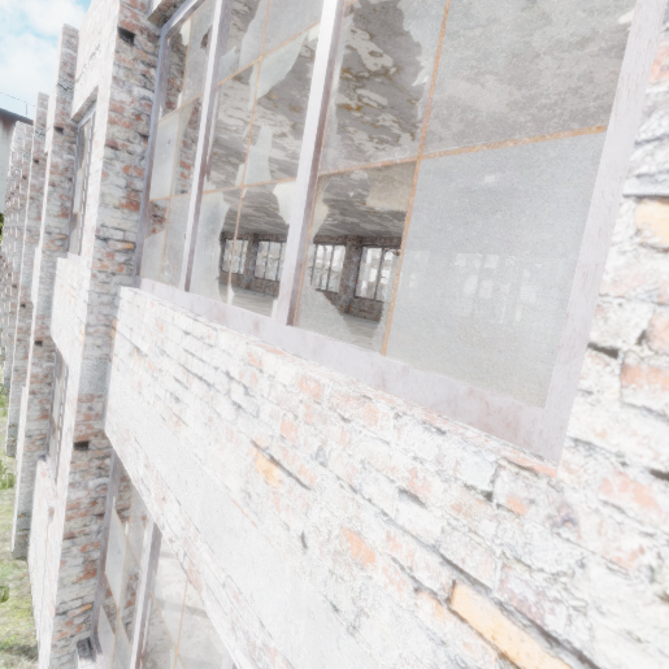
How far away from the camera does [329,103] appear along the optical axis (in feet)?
5.73

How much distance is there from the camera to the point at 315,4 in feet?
11.1

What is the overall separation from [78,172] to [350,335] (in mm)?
5696

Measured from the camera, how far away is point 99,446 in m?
4.00

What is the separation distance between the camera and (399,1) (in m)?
3.13

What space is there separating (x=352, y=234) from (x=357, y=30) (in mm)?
13248

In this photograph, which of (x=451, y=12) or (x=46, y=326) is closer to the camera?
(x=451, y=12)

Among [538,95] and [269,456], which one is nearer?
[269,456]

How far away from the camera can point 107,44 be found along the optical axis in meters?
3.76

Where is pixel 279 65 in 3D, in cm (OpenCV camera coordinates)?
(-56, -285, 447)

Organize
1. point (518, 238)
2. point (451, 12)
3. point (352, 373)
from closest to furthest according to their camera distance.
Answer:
point (352, 373) < point (451, 12) < point (518, 238)

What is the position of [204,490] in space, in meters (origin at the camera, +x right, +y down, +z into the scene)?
(-0.63, 0.77, 2.10)

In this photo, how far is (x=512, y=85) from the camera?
12.8 feet

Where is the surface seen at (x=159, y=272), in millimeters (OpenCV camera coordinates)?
(-1623, -580, 4012)

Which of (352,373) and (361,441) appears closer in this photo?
(361,441)

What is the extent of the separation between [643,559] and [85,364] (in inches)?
162

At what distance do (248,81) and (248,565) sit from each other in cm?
515

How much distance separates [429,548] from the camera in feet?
3.36

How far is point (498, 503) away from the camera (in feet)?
2.92

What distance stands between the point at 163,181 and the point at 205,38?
4.44ft

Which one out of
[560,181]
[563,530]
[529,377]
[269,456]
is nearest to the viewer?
[563,530]

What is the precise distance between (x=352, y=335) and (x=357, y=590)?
8153 millimetres

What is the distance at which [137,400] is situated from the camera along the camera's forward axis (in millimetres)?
3104
